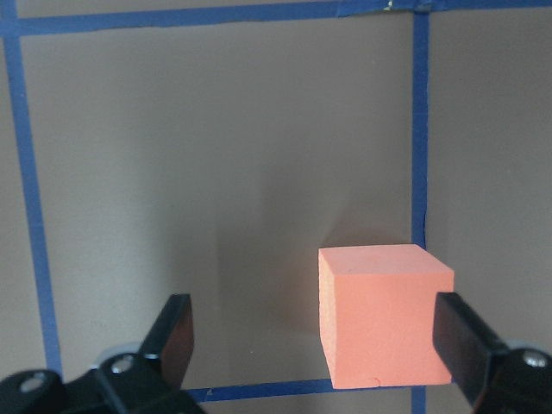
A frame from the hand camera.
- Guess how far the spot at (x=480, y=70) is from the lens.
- 0.245 m
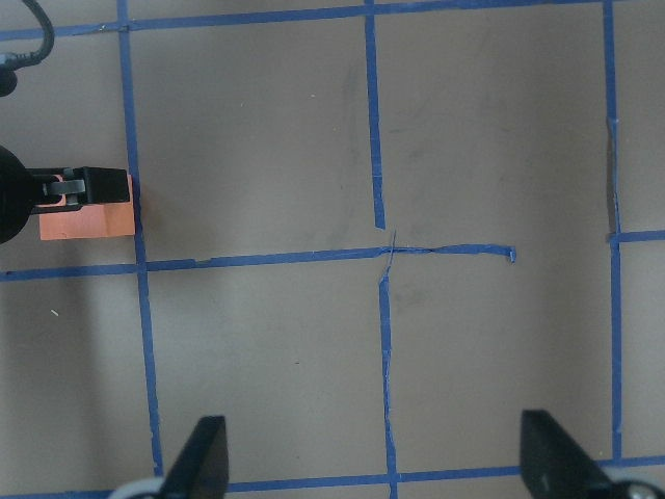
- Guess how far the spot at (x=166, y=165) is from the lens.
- 0.481 m
